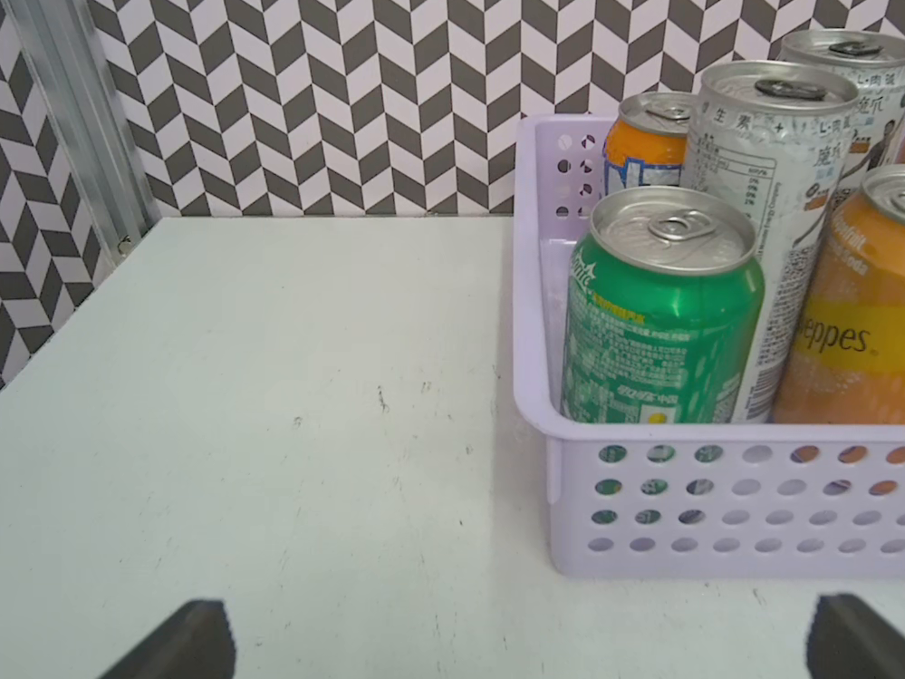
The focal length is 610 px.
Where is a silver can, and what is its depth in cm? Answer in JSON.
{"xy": [774, 127], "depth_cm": 22.4}
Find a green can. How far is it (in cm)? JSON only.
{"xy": [665, 270], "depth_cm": 19.8}
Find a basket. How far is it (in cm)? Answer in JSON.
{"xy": [695, 501], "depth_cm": 21.1}
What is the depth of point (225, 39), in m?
0.422
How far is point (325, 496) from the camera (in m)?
0.266
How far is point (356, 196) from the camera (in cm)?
48.1
